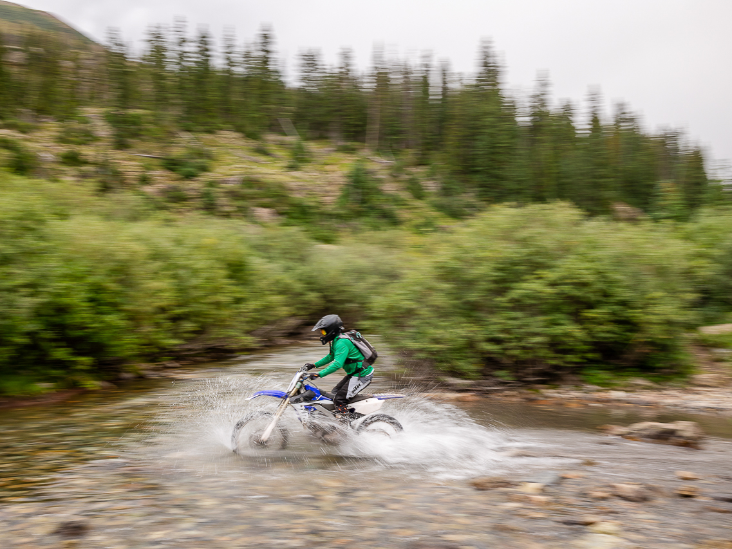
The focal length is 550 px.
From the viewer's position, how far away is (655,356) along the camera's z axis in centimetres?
1600

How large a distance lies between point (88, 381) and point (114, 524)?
32.9 ft

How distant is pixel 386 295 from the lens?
54.5 ft

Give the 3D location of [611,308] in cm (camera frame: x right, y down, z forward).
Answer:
(649, 90, 1469)

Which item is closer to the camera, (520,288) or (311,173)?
(520,288)

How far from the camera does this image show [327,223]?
6420 cm

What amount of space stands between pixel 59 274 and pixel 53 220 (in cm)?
178

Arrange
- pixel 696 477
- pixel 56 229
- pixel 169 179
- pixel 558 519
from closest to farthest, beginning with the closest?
pixel 558 519
pixel 696 477
pixel 56 229
pixel 169 179

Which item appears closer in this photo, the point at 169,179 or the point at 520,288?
the point at 520,288

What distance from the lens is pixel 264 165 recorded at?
3018 inches

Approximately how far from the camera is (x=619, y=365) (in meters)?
16.0

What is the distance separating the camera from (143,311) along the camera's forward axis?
1688 centimetres

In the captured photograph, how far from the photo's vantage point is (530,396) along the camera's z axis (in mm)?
14677

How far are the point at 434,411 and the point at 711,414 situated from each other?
6581 millimetres

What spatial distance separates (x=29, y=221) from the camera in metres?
13.4

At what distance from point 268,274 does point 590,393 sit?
16.3m

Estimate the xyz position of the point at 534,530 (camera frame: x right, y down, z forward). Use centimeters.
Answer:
(204, 310, 670)

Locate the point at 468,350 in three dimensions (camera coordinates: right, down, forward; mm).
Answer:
(2783, 2070, 14986)

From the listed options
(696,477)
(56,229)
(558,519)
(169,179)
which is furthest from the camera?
(169,179)

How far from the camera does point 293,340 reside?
94.4 feet

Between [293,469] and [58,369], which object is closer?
[293,469]

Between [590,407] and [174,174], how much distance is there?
216ft

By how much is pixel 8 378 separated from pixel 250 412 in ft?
28.1
